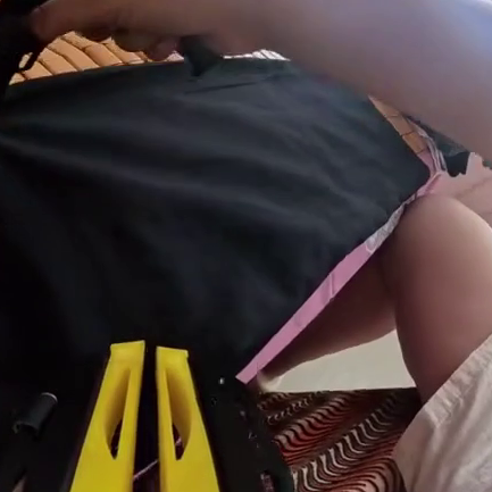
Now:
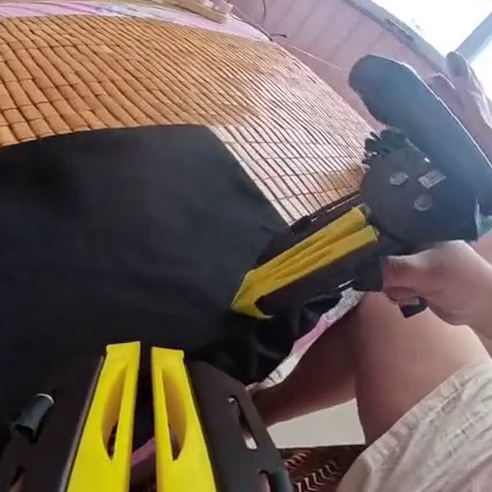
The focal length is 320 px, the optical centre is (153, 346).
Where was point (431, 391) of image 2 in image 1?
[490, 334]
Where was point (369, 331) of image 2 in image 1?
[408, 258]
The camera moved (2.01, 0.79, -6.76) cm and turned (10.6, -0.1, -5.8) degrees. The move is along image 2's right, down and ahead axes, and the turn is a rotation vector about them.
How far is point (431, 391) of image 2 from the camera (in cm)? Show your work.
Same point in image 1: (490, 334)
Lens distortion: too large to triangulate
Estimated depth: about 26.5 cm
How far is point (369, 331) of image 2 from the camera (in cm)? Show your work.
Same point in image 1: (408, 258)
Lens distortion: too large to triangulate
Estimated depth: about 39.7 cm
